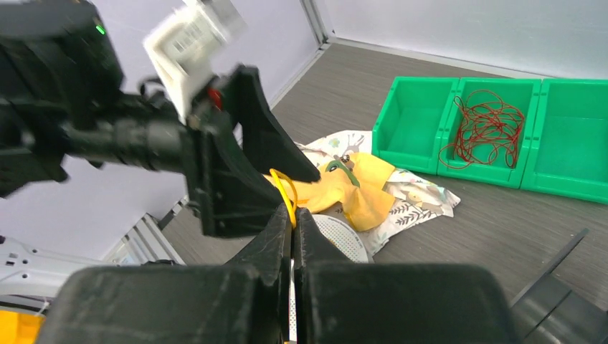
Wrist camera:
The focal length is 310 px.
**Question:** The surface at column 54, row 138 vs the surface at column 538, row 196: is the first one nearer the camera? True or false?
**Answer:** True.

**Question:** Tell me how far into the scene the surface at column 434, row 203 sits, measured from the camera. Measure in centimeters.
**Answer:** 52.9

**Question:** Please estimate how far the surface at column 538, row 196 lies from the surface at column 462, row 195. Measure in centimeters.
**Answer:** 10.8

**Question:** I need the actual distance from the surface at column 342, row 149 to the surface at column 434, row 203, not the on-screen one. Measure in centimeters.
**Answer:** 21.4

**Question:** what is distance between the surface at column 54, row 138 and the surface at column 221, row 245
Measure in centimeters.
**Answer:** 47.9

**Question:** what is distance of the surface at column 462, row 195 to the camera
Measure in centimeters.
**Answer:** 52.9

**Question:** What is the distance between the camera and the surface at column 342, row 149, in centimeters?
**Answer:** 65.2

